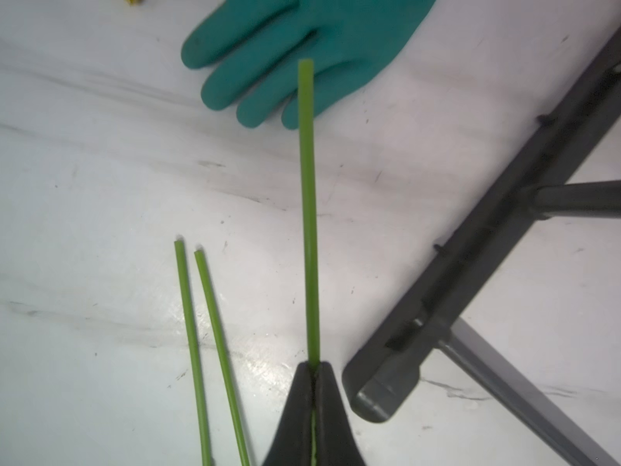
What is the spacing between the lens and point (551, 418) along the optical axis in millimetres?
183

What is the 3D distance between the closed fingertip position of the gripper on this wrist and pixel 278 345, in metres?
0.081

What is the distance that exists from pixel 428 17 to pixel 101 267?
0.811 ft

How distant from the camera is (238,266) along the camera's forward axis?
166 millimetres

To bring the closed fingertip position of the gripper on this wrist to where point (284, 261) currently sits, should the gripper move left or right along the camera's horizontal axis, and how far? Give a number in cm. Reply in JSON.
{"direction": "left", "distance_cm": 1.9}

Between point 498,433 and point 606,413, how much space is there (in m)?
0.083

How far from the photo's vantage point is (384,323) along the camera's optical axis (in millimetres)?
166

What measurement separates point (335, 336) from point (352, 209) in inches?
3.08

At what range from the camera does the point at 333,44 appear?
0.144 metres

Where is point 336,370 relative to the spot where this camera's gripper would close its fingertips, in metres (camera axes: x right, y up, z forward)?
(0.015, -0.035, 0.077)

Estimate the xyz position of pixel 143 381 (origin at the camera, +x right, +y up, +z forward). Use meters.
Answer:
(-0.106, -0.089, 0.169)

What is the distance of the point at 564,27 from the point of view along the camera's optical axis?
0.523ft

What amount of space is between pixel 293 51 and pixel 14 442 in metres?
0.282

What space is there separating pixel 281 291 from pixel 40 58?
188mm

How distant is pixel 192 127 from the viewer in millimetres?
158

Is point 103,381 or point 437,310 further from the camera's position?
point 103,381

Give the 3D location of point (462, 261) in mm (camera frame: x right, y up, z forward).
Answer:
(88, -15, 149)

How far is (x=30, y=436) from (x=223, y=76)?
0.239m

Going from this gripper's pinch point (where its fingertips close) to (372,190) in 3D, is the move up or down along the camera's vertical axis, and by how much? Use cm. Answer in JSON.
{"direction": "up", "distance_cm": 7.4}

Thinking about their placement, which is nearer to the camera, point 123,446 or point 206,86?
point 206,86

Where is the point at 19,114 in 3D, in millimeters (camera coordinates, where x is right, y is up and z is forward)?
(-168, 64, 154)

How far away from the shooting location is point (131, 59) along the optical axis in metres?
0.153

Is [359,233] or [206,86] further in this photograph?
[359,233]

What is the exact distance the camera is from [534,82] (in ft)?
0.530

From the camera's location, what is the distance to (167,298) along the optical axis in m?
0.166
